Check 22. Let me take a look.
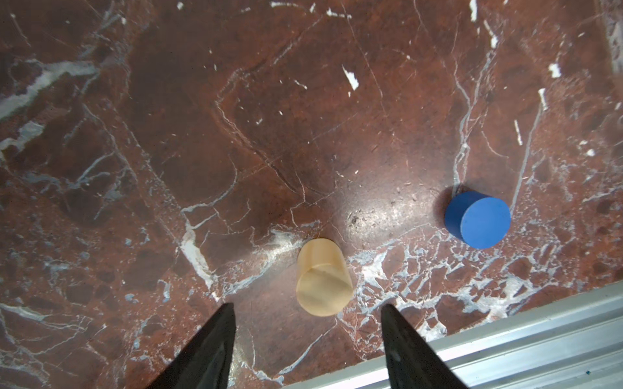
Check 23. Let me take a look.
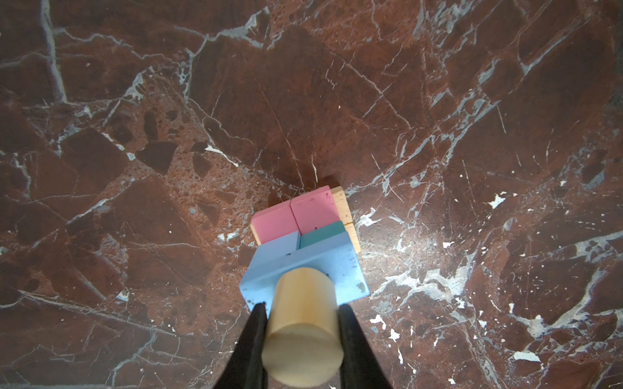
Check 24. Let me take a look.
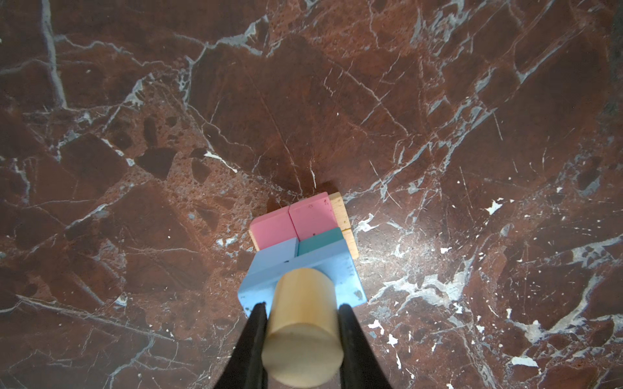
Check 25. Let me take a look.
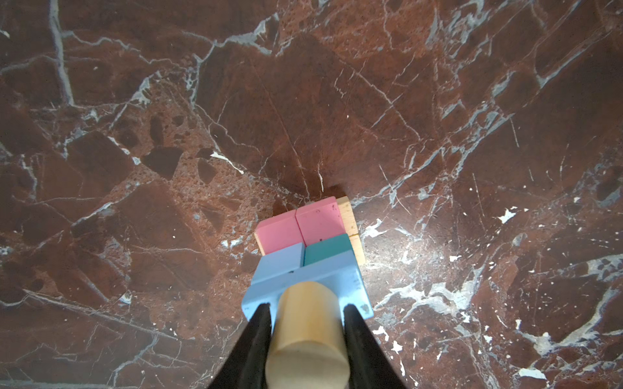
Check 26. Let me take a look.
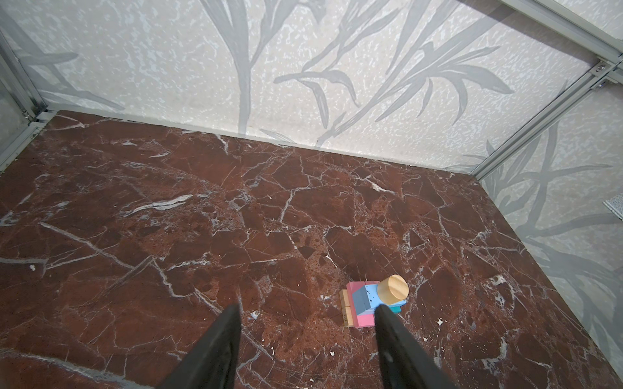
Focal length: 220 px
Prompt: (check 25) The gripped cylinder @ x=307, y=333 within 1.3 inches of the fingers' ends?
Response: Yes

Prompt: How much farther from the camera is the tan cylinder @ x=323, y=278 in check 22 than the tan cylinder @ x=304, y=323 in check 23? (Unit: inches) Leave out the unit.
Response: 1.6

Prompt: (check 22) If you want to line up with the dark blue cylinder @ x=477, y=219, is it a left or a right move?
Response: right

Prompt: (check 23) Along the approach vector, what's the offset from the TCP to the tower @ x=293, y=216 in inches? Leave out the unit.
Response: 2.6

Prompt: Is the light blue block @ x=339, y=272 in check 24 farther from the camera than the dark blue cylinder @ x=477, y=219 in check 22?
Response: No

